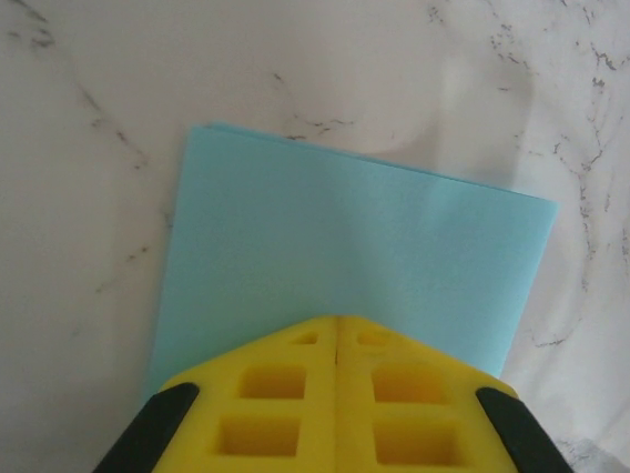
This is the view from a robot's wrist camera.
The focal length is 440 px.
To point the jaws dead-on at the spot @ (x=356, y=241), how much should they move horizontally and vertically in the end effector's frame?
=> right: 0 inches, then up: 1 inch
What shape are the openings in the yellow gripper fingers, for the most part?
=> Roughly rectangular
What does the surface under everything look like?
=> White marble with dark veins
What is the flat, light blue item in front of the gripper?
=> A stack of paper squares
